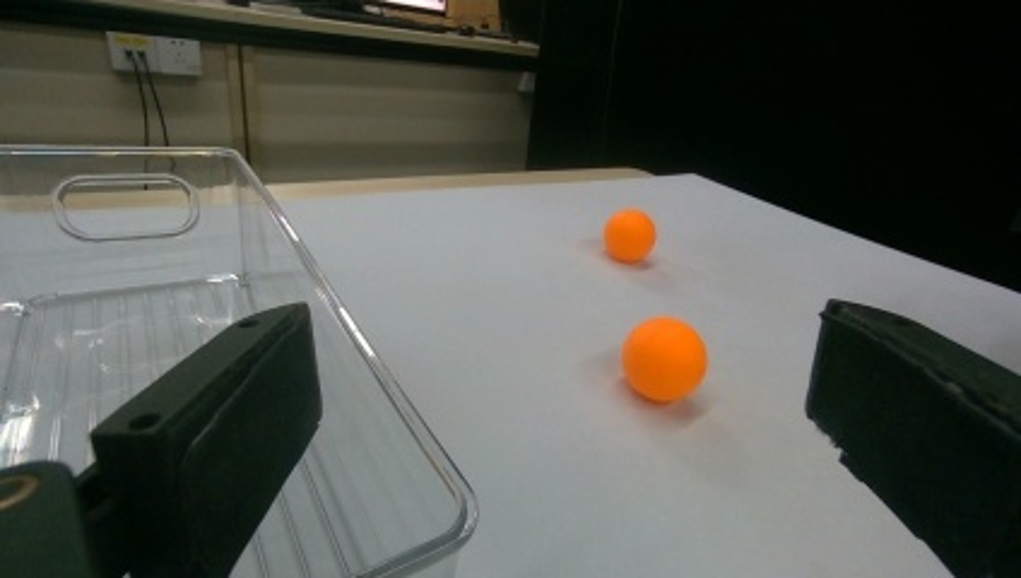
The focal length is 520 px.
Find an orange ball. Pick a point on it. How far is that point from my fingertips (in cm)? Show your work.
Where the fingertips would meet: pixel (555, 323), depth ≈ 11.4 cm
Orange ball: pixel (665, 355), depth ≈ 23.6 cm
Ahead = object depth − fingertip depth = 23.6 − 11.4 = 12.2 cm
Right of the fingertips ≈ 6.0 cm
Down from the fingertips ≈ 2.2 cm
Distance = √(ahead² + right² + down²) = √(12.2² + 6.0² + 2.2²) = 13.8 cm
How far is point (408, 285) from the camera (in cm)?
32.1
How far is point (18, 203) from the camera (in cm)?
23.0
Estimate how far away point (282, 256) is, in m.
0.20
